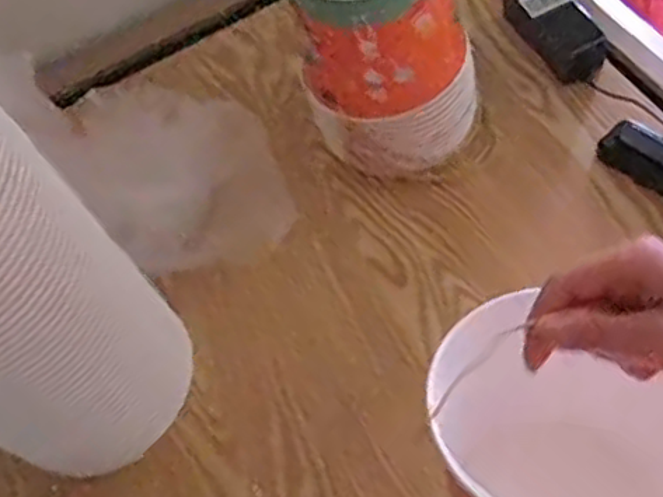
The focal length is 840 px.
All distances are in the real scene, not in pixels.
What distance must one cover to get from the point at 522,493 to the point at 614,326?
21.5 centimetres

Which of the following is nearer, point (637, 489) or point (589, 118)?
point (637, 489)

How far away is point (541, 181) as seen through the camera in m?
0.79

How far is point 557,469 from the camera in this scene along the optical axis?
554 millimetres

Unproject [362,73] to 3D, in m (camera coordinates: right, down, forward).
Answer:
(0.026, -0.151, 0.717)

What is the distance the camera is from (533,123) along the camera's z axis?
823 millimetres

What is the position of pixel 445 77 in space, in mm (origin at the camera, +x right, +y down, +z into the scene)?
(97, -148, 712)

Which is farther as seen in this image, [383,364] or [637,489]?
[383,364]

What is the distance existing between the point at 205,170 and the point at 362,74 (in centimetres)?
19.5

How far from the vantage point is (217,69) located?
94.8cm

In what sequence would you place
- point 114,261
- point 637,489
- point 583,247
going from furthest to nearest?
point 583,247 → point 114,261 → point 637,489

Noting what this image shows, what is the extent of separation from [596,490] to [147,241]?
0.46 meters

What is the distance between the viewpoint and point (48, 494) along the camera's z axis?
735mm

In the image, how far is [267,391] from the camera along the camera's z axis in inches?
29.41

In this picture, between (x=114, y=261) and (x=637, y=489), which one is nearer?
(x=637, y=489)

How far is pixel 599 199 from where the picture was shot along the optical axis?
30.13 inches

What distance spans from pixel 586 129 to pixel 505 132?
3.22 inches

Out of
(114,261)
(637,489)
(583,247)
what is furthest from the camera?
(583,247)

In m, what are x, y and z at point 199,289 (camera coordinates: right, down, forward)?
(-0.119, 0.036, 0.798)

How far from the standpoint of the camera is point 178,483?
0.72 m

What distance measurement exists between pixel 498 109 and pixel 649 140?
0.533ft

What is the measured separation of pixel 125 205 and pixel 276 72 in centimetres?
22.3

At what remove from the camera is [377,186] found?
818mm
